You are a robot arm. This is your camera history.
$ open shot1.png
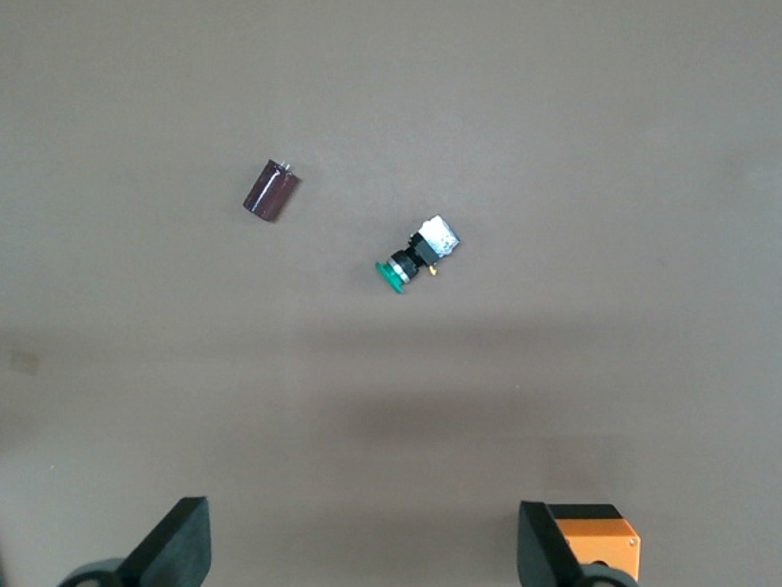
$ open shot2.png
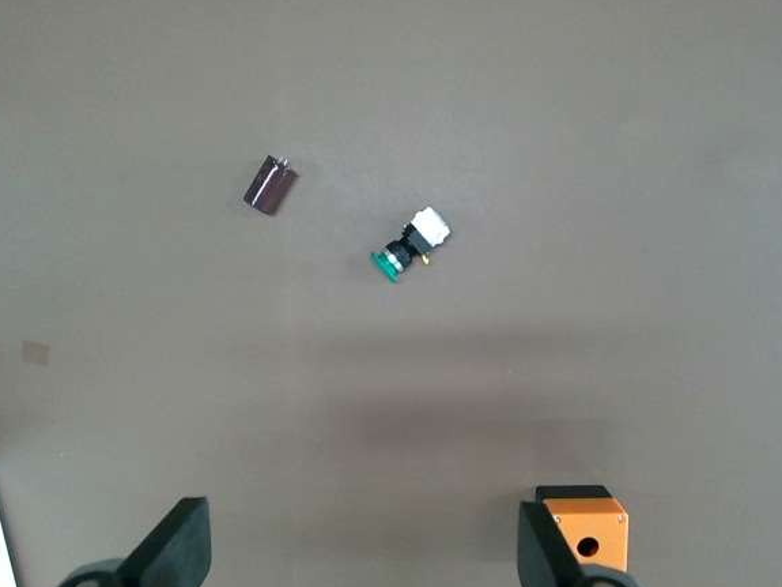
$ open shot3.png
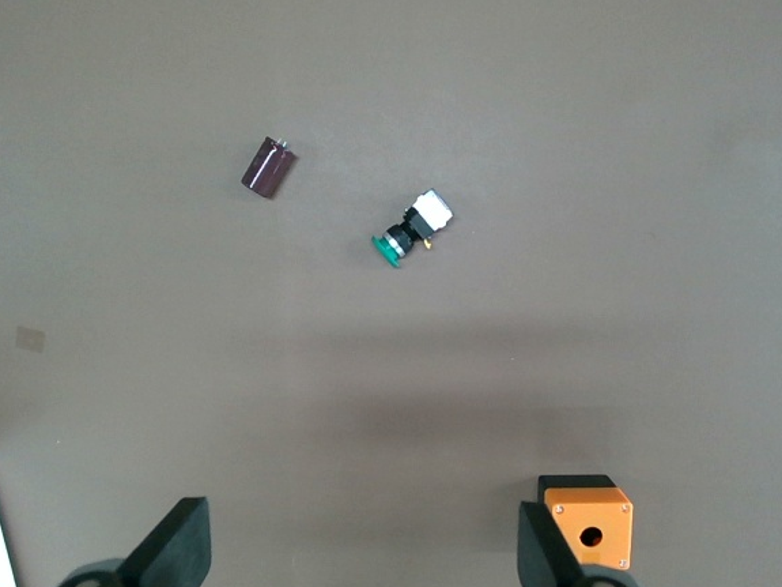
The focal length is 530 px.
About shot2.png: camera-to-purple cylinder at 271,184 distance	20 inches
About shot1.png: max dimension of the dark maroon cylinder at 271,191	2 inches
